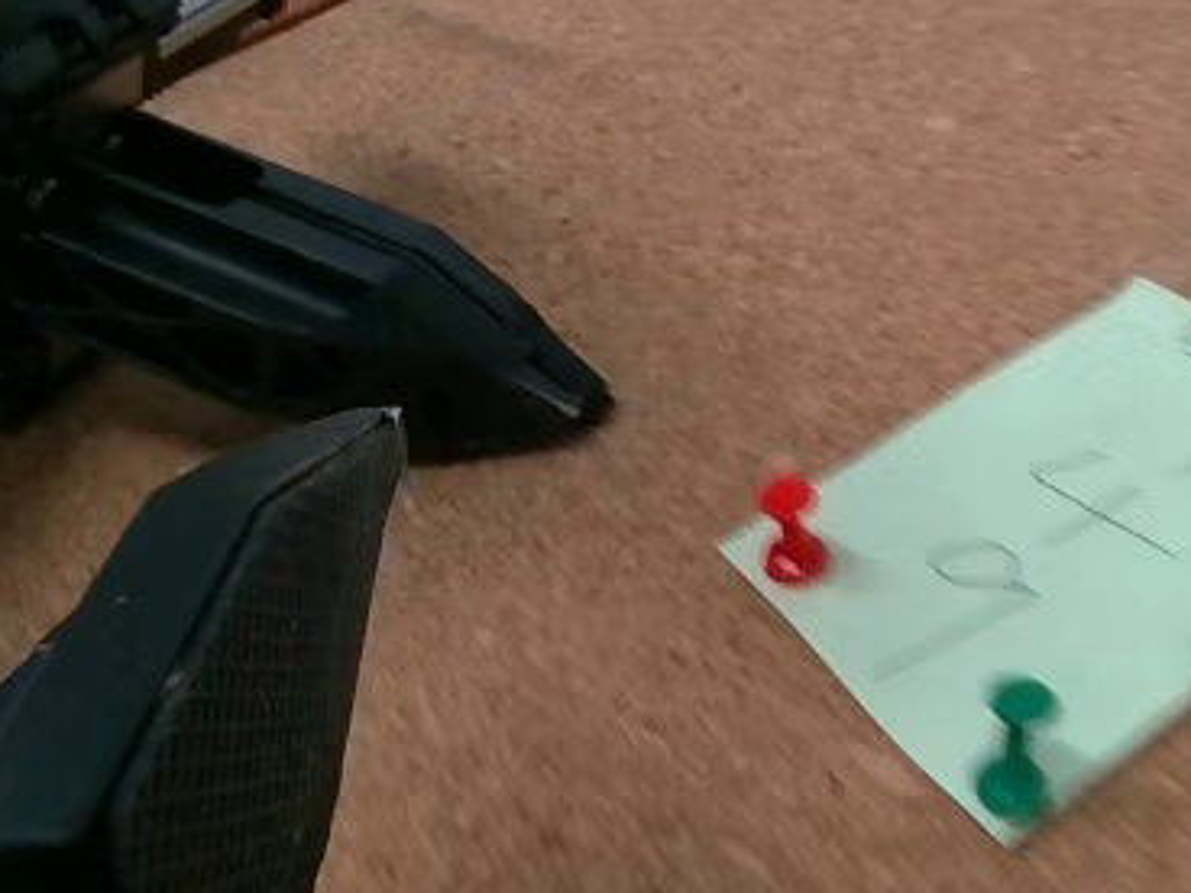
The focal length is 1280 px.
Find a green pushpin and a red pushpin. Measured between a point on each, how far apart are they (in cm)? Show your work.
Green pushpin: at (1024, 703), depth: about 13.4 cm
Red pushpin: at (794, 558), depth: about 15.2 cm
Difference in the image plane: about 2.6 cm
Depth difference = 15.2 - 13.4 = 1.8 cm
Distance = sqrt(difference in the image plane^2 + depth difference^2) = sqrt(2.6^2 + 1.8^2) = 3.2 cm
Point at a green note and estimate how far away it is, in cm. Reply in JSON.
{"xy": [1066, 532], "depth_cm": 15.5}
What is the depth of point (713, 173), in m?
0.224
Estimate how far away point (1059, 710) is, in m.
0.137
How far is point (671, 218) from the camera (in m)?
0.214
